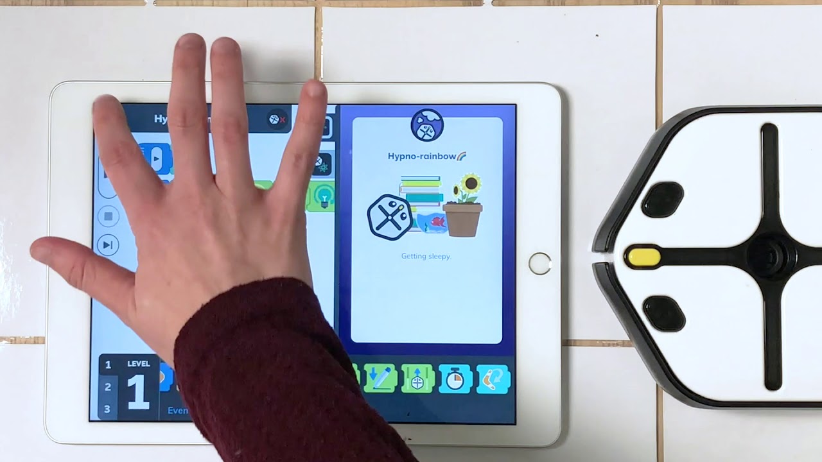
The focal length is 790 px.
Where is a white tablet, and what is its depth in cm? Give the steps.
Pixel: (374, 259)
Edge pixels: (49, 275), (559, 251)
Size in the image = √((559 - 49)² + (275 - 251)²) = 511 px
True size ≈ 23.8 cm
Depth = focal length × true size / size in the image = 790 × 23.8 / 511 = 36.8 cm
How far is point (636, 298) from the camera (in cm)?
35.0
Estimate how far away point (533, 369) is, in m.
0.367
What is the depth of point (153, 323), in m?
0.286
